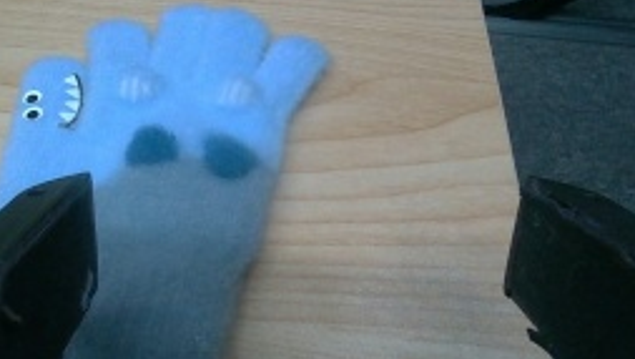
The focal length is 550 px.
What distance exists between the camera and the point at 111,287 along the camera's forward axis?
10.6 centimetres

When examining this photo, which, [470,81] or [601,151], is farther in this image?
[601,151]

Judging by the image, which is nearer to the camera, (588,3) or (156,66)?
(156,66)

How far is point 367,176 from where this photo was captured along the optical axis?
14.8 centimetres

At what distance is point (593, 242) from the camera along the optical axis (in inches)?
3.07

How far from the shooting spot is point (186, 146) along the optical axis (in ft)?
0.432

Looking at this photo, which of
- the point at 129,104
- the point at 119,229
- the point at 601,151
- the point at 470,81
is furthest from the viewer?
the point at 601,151

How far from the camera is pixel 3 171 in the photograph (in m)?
0.129

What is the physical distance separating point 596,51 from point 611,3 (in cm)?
19.0

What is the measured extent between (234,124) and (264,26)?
0.050 m

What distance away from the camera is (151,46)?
16.7cm

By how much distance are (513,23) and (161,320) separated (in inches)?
51.05

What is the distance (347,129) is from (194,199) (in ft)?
0.180

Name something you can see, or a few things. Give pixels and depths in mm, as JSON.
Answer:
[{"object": "blue shark-faced glove", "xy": [154, 184], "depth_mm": 124}]

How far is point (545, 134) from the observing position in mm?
1061

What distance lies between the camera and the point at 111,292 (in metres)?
0.105

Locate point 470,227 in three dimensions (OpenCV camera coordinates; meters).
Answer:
(0.037, 0.012, 0.141)

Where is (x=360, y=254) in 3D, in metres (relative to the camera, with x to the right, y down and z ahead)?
(0.010, 0.018, 0.133)
